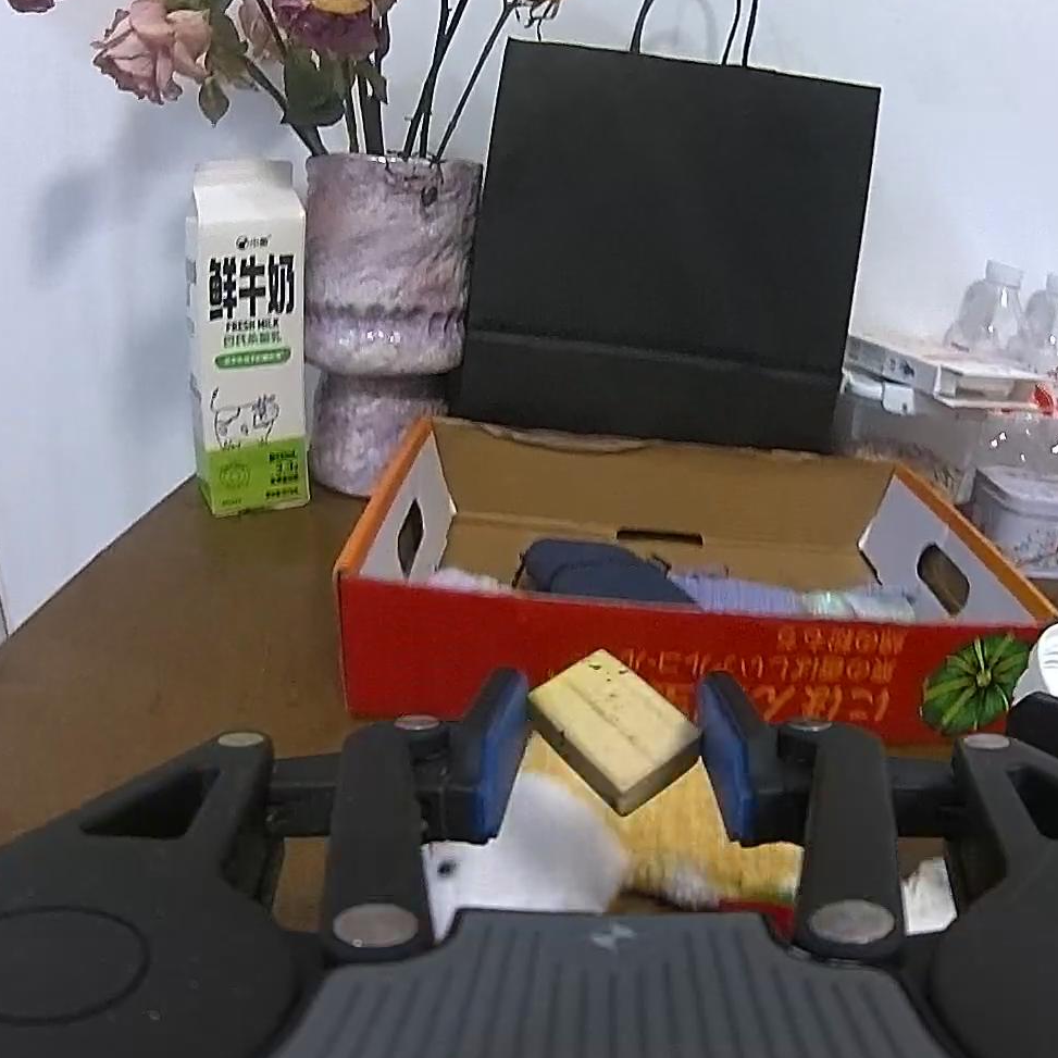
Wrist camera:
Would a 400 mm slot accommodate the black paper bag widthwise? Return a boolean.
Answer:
True
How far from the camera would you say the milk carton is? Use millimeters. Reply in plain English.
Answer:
In camera coordinates, the milk carton has a depth of 450 mm.
